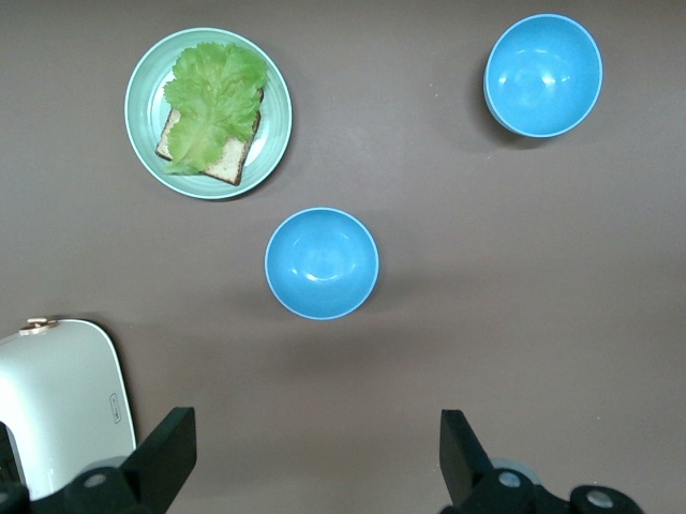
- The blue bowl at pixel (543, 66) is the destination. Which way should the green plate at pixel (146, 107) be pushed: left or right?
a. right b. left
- a.
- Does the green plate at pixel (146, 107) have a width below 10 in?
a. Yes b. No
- a.
